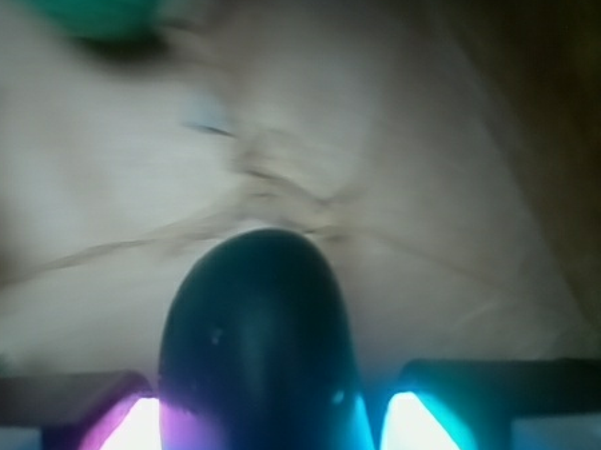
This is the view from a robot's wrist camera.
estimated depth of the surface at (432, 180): 11.2 centimeters
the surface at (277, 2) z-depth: 11.3 centimeters
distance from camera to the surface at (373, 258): 10.9 centimeters
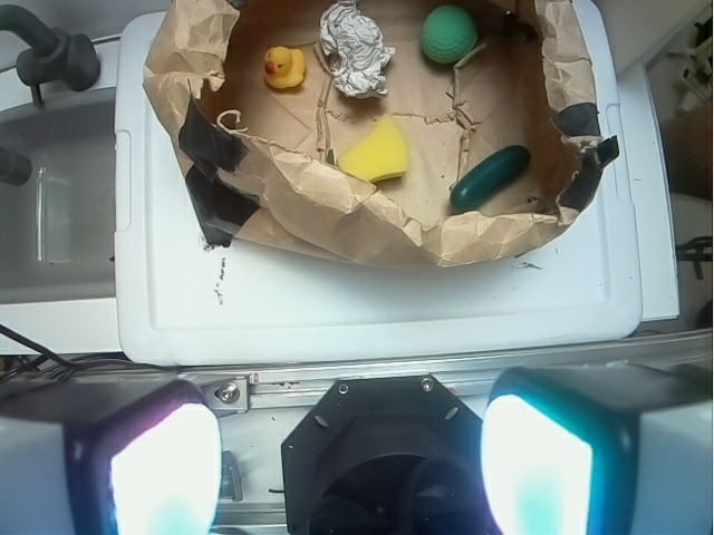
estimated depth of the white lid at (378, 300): 27.0 centimeters
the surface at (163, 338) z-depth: 27.0 centimeters
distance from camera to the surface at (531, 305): 26.9 centimeters
